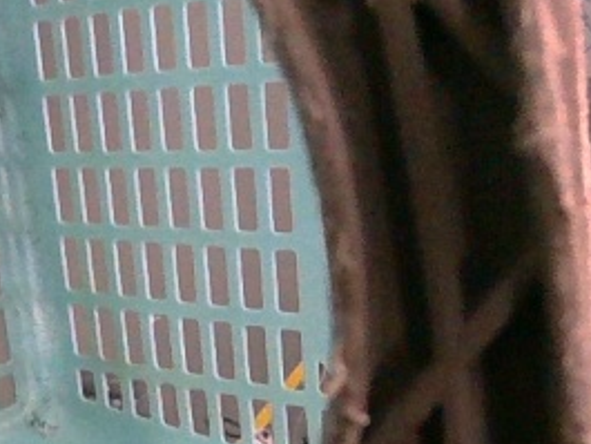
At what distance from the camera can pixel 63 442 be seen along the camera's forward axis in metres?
0.361

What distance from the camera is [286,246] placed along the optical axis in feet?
0.928

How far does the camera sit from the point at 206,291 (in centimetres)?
30.7

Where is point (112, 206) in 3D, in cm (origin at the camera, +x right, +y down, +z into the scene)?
(-6.6, -0.5, 32.8)

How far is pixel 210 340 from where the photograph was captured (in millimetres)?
308

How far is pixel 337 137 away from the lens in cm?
7.5

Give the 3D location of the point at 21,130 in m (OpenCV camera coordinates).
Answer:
(-0.104, -0.034, 0.347)

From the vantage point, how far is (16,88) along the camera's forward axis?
344 millimetres

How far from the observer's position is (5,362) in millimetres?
362

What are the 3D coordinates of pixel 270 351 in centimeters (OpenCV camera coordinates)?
(-0.8, 4.3, 29.2)

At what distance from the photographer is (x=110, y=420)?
13.63 inches

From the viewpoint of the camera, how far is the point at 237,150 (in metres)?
0.289
